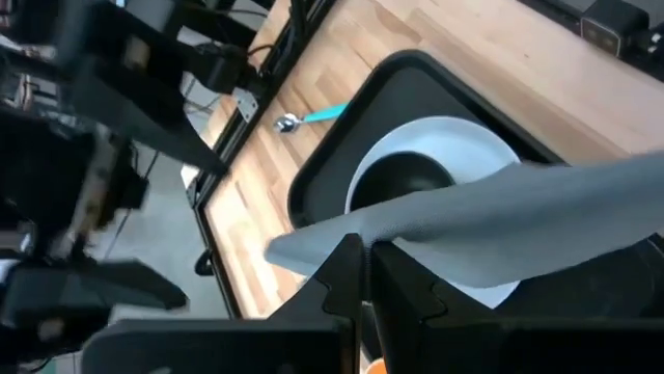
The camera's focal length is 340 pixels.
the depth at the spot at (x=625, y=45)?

It's roughly 31.6 centimetres from the lens.

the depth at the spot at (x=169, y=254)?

It's roughly 285.1 centimetres from the lens.

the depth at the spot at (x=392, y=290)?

It's roughly 7.5 centimetres from the lens.

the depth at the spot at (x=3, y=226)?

It's roughly 16.9 centimetres from the lens.

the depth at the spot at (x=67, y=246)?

It's roughly 17.9 centimetres from the lens.

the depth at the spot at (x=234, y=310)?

It's roughly 71.5 centimetres from the lens.

